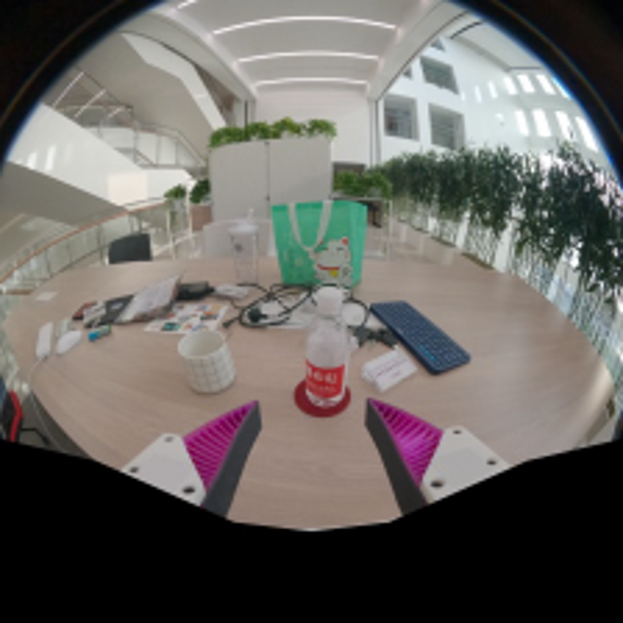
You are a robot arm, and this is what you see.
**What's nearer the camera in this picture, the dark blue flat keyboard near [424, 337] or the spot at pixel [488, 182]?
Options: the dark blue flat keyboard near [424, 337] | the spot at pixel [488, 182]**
the dark blue flat keyboard near [424, 337]

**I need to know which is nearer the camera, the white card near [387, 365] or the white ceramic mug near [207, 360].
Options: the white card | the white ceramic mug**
the white ceramic mug

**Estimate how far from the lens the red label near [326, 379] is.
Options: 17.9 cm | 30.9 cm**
30.9 cm

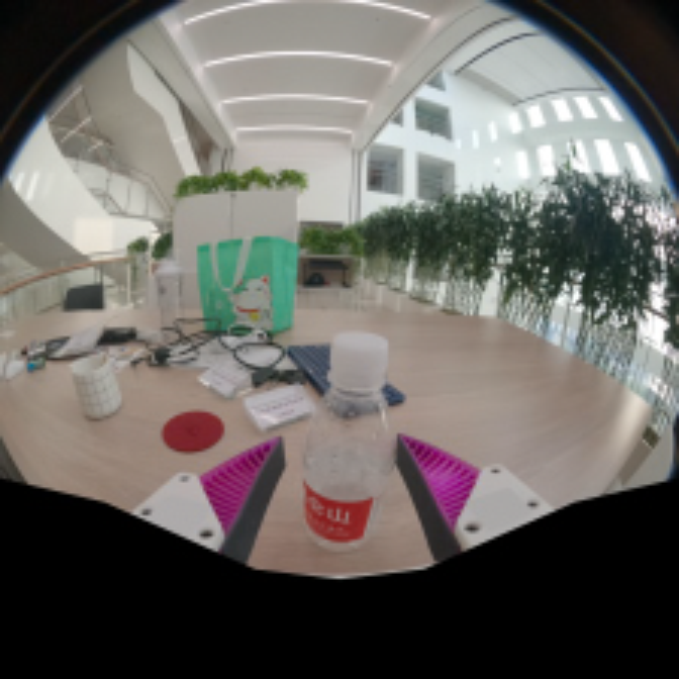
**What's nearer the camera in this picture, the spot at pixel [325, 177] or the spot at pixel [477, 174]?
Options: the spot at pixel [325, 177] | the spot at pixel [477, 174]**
the spot at pixel [477, 174]

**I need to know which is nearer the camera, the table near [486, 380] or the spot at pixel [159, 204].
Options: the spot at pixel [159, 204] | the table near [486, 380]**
the table near [486, 380]

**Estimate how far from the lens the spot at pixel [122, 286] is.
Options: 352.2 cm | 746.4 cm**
352.2 cm

